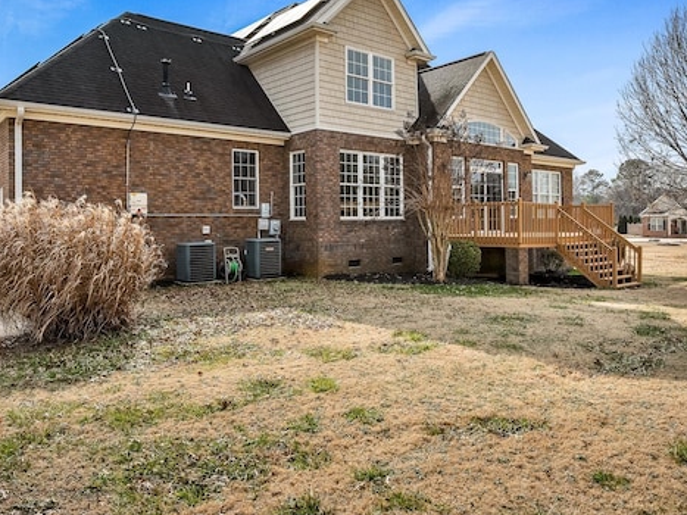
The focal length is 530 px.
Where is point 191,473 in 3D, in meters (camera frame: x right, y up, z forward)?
(-0.99, -1.41, 3.58)

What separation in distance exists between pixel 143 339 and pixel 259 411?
3.37 metres

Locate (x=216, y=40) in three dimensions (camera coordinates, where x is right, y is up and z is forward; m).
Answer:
(-4.22, 7.27, 17.77)

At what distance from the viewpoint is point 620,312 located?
9373 mm

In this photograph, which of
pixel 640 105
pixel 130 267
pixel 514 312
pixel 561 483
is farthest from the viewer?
pixel 640 105

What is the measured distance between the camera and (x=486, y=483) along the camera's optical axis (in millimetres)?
3365

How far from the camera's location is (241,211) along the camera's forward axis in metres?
14.6

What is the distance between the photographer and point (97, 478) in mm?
3525

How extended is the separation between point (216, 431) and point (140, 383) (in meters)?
1.66

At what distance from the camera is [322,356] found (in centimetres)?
632

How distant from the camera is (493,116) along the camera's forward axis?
17.5 metres

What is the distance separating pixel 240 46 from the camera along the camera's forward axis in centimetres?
1798

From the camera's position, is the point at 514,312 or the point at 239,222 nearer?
the point at 514,312

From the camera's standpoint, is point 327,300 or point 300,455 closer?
point 300,455

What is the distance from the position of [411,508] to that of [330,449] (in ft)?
2.94

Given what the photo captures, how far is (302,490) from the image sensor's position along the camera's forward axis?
3.32 metres

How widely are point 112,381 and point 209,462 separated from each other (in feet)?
7.69

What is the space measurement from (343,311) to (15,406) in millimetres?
5432

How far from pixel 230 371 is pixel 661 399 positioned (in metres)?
4.24

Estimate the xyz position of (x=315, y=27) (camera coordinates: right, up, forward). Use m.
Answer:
(-0.72, 5.99, 13.69)

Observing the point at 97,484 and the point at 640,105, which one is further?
the point at 640,105

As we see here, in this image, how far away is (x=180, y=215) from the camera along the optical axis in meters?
13.4

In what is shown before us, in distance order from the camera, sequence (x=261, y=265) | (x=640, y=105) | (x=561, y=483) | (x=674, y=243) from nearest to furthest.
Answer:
(x=561, y=483)
(x=261, y=265)
(x=640, y=105)
(x=674, y=243)
